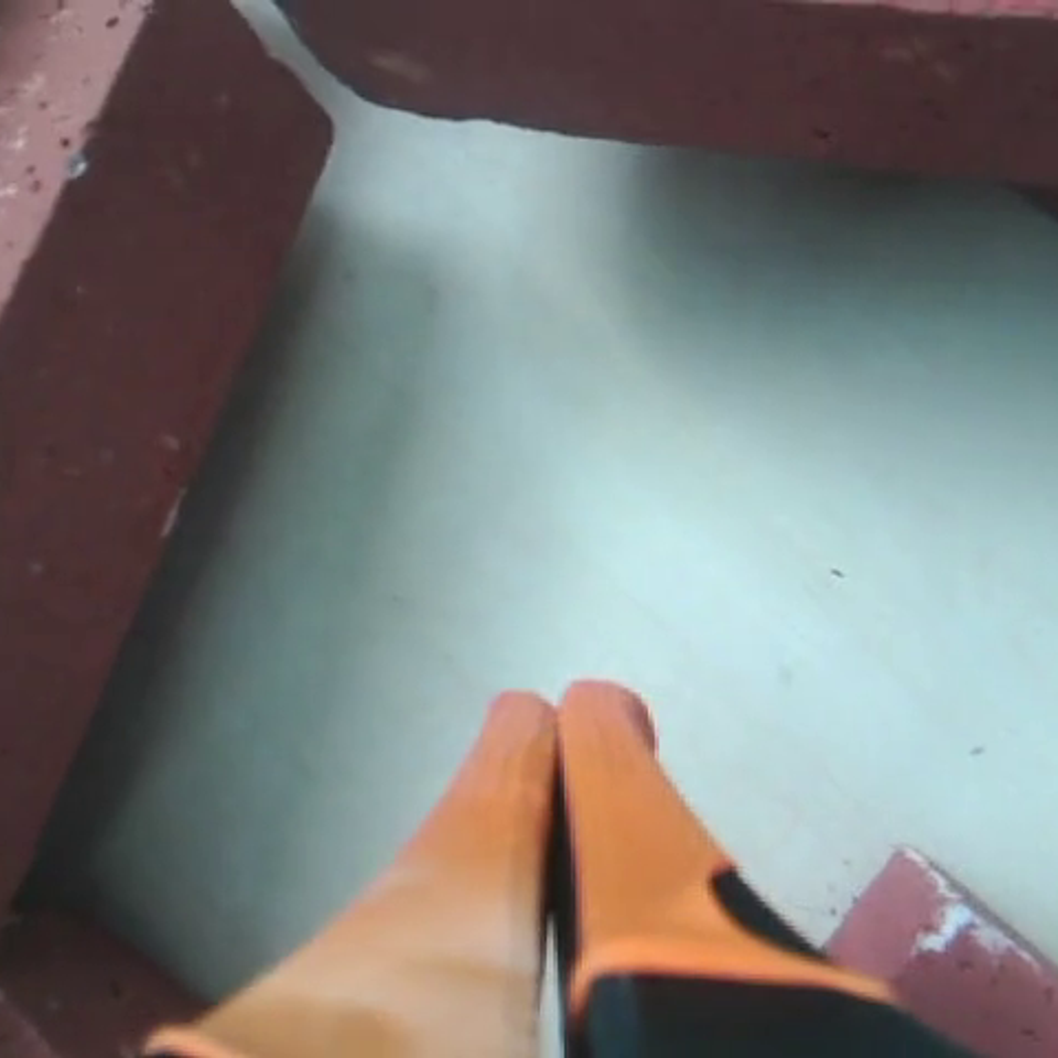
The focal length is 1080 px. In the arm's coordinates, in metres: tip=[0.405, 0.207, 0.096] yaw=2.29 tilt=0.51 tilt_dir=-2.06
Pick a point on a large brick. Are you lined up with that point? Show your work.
Large brick: at (89, 203)
Where the gripper would land: (658, 699)
Offset right in the picture: about -0.088 m
Offset up in the picture: about 0.083 m
Picture right, in the arm's axes = (cos(yaw), sin(yaw)) = (cos(2.29), sin(2.29)) = (-0.659, 0.752)
Picture up, in the arm's axes = (-sin(yaw), cos(yaw)) = (-0.752, -0.659)
Move = offset right * picture right + offset up * picture up = -0.088 * (-0.659, 0.752) + 0.083 * (-0.752, -0.659) = (-0.004, -0.121) m
New position = tip + move = (0.405, 0.207) + (-0.004, -0.121) = (0.401, 0.086) m
Distance to move = sqrt((-0.004)^2 + (-0.121)^2) = 0.121 m
Lined up (within 0.02 m)? 0.121 >= 0.02, so no
